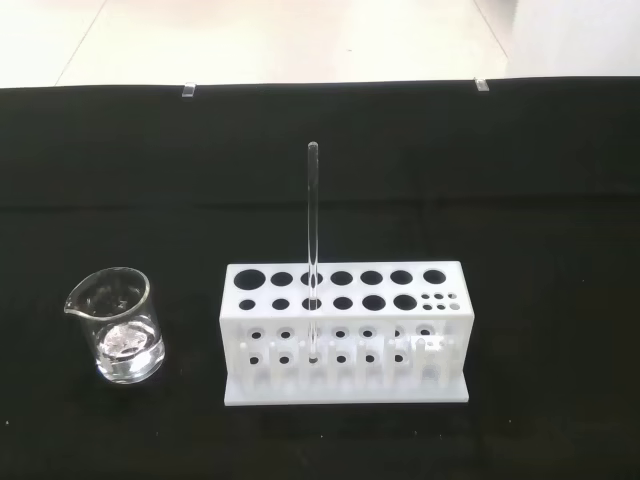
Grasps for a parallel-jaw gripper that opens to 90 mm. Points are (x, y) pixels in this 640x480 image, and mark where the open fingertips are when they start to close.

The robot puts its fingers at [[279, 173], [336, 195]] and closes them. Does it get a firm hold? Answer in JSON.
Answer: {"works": true}

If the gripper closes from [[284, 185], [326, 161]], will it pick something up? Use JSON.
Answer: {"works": true}

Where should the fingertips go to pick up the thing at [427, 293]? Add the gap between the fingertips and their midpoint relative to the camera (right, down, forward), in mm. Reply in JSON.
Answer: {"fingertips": [[291, 172], [338, 179]], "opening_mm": 39, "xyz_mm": [-6, -51, 482]}

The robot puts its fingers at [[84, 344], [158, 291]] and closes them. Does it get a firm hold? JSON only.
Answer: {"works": true}

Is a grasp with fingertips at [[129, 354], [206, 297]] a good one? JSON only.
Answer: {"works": false, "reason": "slips"}

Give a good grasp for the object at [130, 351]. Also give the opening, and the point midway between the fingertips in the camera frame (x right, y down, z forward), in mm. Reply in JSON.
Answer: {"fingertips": [[63, 330], [161, 297]], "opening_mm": 90, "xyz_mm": [-195, 68, 572]}

